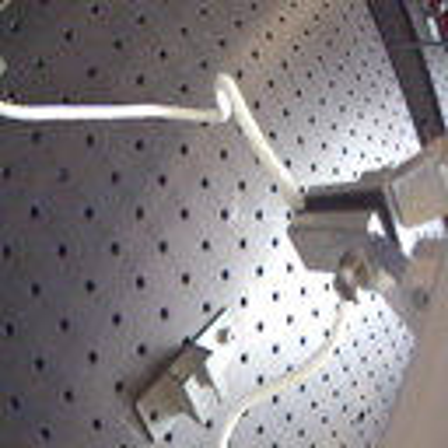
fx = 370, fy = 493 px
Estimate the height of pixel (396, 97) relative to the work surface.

It's 0.0 centimetres up.

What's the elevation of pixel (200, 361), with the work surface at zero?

Its height is 2.0 centimetres.

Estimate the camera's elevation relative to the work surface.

The camera is at 22.8 centimetres.

